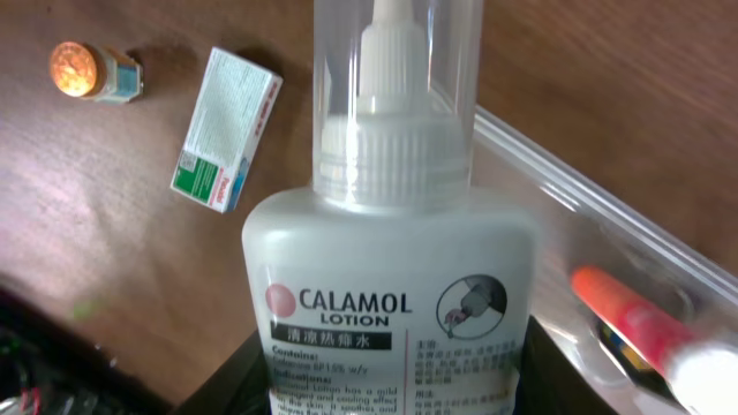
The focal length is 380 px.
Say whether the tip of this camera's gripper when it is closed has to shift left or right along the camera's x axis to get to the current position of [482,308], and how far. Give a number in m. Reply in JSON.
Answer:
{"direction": "right", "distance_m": 0.021}

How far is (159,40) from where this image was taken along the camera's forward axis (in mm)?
318

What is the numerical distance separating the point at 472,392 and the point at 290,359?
0.035 metres

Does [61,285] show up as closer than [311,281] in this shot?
No

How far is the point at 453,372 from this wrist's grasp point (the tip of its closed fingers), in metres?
0.032

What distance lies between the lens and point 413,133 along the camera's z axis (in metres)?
0.065

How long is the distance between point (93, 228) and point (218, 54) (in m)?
0.221

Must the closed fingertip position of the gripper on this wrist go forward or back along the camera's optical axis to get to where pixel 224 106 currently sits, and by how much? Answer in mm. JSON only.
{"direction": "forward", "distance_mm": 199}

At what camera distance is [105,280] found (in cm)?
37.4

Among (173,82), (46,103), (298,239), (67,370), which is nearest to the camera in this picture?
(298,239)

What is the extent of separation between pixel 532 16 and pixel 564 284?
21.2 centimetres

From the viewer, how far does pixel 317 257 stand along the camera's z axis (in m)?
0.065

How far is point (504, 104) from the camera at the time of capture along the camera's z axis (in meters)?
0.289

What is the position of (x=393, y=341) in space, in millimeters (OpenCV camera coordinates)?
(5, 24, 66)

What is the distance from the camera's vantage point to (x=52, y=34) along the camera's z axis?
33.1 cm

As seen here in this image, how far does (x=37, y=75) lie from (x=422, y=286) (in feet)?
1.436

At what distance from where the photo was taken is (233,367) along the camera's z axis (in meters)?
0.067

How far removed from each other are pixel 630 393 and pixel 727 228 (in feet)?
0.512

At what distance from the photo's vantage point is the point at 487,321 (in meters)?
0.066

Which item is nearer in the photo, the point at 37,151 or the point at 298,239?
the point at 298,239

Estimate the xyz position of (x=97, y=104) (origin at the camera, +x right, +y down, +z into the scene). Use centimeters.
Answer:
(-24.5, -9.3, 33.9)

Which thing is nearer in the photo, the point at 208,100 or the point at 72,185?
the point at 208,100

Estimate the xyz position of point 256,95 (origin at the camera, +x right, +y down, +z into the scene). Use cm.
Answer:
(-8.5, -8.6, 29.0)

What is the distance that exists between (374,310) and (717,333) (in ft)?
1.233

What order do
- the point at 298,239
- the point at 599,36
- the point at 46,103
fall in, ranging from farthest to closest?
the point at 46,103
the point at 599,36
the point at 298,239

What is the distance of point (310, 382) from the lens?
0.069m

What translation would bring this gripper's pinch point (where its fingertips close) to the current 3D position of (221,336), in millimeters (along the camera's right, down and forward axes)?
(-141, 93, 272)
